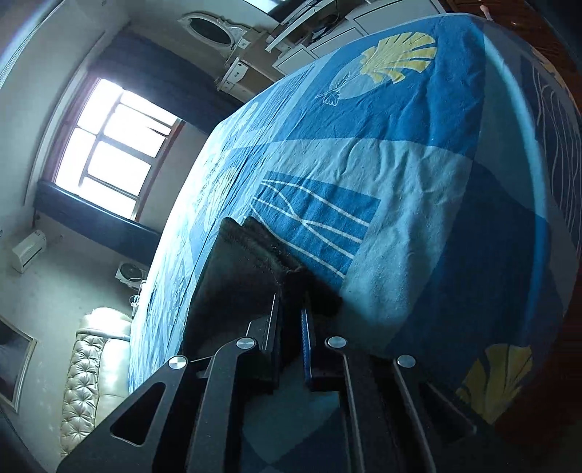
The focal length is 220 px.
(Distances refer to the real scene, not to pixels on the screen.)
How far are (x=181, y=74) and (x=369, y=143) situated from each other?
3394mm

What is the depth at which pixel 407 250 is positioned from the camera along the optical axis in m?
0.090

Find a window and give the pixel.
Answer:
[108, 144]

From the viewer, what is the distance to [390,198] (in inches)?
4.19

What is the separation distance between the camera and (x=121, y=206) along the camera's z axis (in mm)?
2517

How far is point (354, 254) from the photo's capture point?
114 mm

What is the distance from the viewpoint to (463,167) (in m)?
0.075

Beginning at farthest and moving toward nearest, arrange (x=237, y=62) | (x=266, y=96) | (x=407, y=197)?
(x=237, y=62) > (x=266, y=96) > (x=407, y=197)

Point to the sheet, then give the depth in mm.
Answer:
(417,218), 90 mm

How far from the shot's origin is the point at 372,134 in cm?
13.1

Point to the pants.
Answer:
[247,261]

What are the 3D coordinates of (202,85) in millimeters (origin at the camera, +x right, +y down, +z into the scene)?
(-1256, -2195, 2270)

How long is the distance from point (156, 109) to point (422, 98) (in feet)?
11.738

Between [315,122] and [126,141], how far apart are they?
11.635 feet

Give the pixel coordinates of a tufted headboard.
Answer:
(91,371)

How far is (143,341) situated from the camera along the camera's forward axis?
76.6cm

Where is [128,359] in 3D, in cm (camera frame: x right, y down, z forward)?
(-132.8, 91.6, 123.4)

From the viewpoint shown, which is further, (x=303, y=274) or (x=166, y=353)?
(x=166, y=353)

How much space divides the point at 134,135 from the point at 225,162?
3204 millimetres

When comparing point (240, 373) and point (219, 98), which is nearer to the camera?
point (240, 373)

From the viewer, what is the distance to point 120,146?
89.48 inches
